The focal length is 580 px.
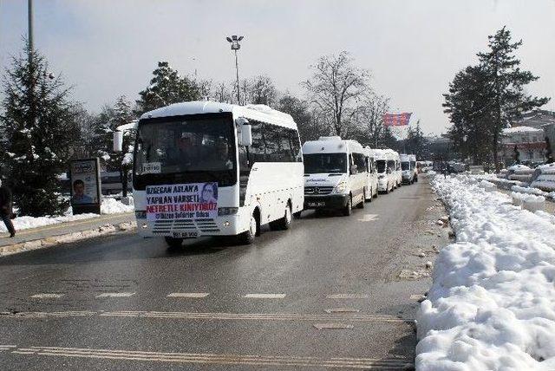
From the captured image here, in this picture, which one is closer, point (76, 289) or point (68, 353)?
point (68, 353)

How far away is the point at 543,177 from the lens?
2650 cm

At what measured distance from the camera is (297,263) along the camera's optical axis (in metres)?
10.4

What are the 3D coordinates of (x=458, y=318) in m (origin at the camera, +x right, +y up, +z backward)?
(1.50, -1.11, -4.86)

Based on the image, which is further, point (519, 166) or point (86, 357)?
point (519, 166)

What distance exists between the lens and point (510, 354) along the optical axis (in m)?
3.98

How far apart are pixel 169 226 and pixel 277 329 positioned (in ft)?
21.7

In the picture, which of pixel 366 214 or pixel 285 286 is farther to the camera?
pixel 366 214

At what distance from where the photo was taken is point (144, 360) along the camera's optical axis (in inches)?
199

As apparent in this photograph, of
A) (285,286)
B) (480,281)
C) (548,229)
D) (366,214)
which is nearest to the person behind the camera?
(480,281)

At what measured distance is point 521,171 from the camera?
1588 inches

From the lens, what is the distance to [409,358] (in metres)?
4.94

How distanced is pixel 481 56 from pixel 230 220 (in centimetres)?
5739

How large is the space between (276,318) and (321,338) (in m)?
0.95

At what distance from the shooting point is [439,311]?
17.3ft

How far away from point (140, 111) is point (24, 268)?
41.7m

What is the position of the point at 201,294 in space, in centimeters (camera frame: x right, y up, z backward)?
(-103, -148, -796)

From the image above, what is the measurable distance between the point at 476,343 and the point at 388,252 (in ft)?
23.4

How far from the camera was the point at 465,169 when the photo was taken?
73.1m

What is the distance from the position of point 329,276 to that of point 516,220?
4.99m

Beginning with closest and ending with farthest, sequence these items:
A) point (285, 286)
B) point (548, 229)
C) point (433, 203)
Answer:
1. point (285, 286)
2. point (548, 229)
3. point (433, 203)

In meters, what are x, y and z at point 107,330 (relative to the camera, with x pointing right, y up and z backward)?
(-1.78, -1.52, -6.13)

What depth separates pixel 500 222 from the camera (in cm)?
1162
